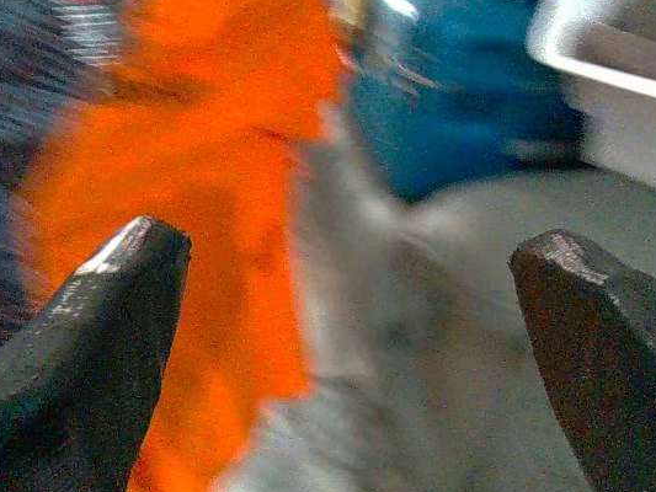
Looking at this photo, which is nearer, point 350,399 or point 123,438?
point 123,438

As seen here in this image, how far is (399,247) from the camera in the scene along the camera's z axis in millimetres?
588

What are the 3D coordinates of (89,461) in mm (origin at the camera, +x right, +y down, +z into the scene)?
(-31, 28, 64)

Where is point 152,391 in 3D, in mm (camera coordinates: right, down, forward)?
(-29, 24, 82)

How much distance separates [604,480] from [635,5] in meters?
0.549

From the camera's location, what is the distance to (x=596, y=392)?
0.247ft

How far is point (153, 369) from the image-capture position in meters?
0.081

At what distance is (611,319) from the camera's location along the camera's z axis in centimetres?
7.0

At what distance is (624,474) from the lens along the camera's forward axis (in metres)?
0.071

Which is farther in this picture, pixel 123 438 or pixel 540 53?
pixel 540 53

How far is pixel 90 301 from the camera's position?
65 mm

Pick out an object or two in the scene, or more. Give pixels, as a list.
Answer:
- orange garment (197,182)

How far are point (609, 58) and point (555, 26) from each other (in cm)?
6.3

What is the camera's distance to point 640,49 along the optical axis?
436 mm

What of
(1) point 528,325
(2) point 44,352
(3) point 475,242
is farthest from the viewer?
(3) point 475,242

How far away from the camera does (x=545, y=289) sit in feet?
0.288
